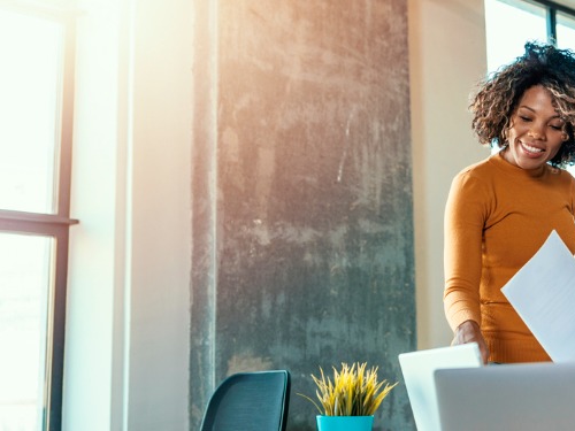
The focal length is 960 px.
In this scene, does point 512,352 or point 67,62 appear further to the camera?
point 67,62

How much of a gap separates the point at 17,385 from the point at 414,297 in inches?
61.1

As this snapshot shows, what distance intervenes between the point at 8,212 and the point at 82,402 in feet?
2.31

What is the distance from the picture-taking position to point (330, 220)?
369 centimetres

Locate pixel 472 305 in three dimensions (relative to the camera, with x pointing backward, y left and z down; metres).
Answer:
(-2.11, -0.41, 0.20)

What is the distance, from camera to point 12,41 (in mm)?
3624

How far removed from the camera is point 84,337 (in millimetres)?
3362

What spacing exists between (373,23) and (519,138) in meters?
1.82

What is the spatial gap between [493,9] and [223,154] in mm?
2409

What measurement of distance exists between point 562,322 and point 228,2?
2052 millimetres

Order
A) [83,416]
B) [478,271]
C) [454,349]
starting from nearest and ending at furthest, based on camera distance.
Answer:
[454,349] < [478,271] < [83,416]

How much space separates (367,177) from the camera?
385 cm

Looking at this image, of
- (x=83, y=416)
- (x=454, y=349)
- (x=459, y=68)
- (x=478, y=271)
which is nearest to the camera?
(x=454, y=349)

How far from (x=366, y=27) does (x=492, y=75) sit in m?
1.58

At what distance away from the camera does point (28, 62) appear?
3.63m

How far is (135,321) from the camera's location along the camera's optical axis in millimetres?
3258

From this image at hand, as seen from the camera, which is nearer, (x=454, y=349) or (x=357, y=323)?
(x=454, y=349)

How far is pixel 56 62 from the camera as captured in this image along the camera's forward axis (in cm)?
368

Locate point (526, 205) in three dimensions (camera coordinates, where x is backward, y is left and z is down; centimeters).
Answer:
(-232, -59, -3)

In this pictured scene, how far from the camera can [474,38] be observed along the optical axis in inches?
181

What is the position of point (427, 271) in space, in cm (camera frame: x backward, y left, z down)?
(-412, -60, 24)

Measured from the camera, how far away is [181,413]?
3306 mm
